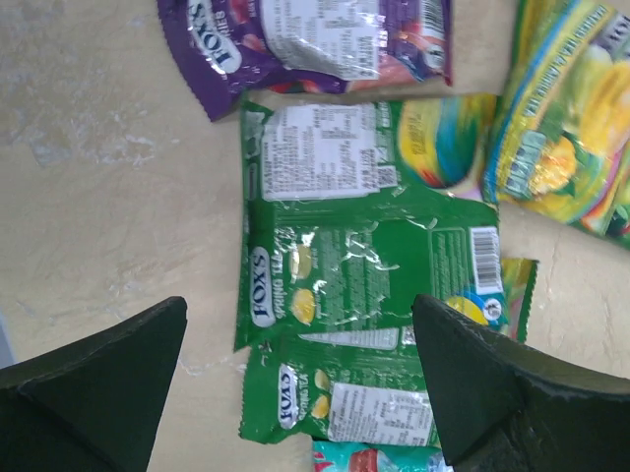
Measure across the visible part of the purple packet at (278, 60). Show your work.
Real size ≈ 14.8 cm
Opposite edges: (175, 60), (450, 60)
Size in the image = 450 - 175 = 275 px
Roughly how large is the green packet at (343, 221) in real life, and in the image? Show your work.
Real size ≈ 14.0 cm
Opposite edges: (243, 225), (496, 217)
Size in the image = sqrt((496 - 243)^2 + (225 - 217)^2) = 253 px
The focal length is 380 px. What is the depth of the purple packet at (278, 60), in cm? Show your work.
Distance from the camera = focal length * real size / size in the image = 380 * 14.8 / 275 = 20.5 cm
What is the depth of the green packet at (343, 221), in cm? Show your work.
Distance from the camera = focal length * real size / size in the image = 380 * 14.0 / 253 = 21.0 cm
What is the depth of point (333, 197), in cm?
20.5
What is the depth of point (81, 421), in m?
0.081
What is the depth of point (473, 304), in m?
0.207
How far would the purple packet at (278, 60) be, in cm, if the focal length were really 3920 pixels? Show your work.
Distance from the camera = focal length * real size / size in the image = 3920 * 14.8 / 275 = 211.0 cm
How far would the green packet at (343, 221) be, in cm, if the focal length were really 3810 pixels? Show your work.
Distance from the camera = focal length * real size / size in the image = 3810 * 14.0 / 253 = 210.8 cm
